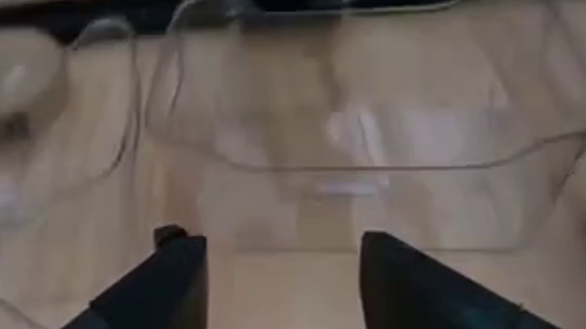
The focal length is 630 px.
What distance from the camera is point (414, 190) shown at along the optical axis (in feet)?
1.489

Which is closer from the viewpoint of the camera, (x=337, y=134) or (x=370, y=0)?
(x=337, y=134)

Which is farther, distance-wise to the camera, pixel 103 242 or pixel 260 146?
pixel 260 146

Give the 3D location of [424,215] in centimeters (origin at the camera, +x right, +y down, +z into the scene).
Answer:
(8.8, 3.5, 43.6)

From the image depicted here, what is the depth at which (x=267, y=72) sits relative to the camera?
56.0cm

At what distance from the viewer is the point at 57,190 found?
1.523 ft

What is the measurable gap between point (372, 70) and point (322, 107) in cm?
6.6

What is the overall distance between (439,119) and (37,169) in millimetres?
321

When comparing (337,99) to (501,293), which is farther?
(337,99)

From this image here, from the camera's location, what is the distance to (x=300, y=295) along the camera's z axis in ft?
1.289

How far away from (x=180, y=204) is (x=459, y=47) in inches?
11.54

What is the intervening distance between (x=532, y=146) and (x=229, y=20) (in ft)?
1.016

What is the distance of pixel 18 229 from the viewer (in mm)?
437

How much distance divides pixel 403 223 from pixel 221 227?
0.124 m

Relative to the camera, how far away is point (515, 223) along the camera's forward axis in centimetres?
43.0

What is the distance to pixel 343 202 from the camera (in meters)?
0.447

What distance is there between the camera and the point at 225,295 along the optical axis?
1.293ft

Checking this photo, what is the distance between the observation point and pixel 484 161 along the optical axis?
1.545ft

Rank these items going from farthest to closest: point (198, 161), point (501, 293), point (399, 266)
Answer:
point (198, 161) → point (501, 293) → point (399, 266)

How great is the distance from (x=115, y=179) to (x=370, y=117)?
0.208 meters

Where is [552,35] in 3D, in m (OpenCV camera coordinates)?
(0.232, -0.116, 0.583)

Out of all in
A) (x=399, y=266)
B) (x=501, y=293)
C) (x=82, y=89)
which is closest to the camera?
(x=399, y=266)

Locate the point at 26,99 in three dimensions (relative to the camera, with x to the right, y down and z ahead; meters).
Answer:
(-0.220, -0.053, 0.498)
